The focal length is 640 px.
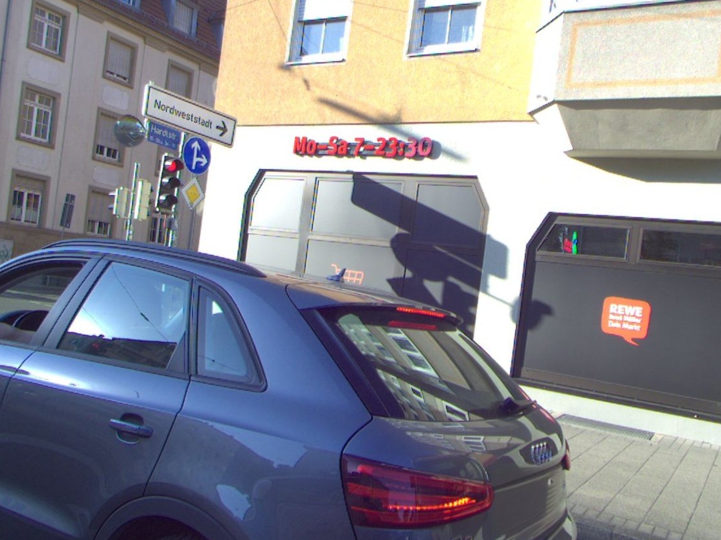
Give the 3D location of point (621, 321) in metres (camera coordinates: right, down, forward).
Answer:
(3.61, 0.69, 8.72)

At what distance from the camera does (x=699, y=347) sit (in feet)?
26.8

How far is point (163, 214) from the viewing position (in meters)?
32.8

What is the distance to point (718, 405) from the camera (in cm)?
799

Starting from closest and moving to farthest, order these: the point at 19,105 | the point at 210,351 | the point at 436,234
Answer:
the point at 210,351 → the point at 436,234 → the point at 19,105

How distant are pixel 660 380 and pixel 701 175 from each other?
105 inches

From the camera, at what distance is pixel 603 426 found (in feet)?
27.5

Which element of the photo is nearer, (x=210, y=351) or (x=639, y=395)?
(x=210, y=351)

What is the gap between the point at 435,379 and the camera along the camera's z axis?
2906 mm

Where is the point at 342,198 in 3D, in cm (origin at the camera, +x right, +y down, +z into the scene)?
(-29, -119, 1126)

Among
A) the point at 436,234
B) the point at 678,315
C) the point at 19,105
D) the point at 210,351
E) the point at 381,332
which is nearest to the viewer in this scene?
the point at 381,332

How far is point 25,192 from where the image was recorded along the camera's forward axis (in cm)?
2695

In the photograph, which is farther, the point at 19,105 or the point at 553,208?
the point at 19,105

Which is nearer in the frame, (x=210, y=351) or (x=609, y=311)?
(x=210, y=351)

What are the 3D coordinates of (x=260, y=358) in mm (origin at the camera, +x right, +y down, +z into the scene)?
(-526, 452, 3395)

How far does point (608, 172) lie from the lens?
890 cm

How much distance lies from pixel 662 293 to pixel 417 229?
3.84m

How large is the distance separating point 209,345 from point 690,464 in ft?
18.7

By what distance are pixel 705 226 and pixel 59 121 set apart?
2639cm

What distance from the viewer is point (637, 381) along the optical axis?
853cm

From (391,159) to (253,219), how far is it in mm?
3135

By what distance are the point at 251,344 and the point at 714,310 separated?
7.05 meters

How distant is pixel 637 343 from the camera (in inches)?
338
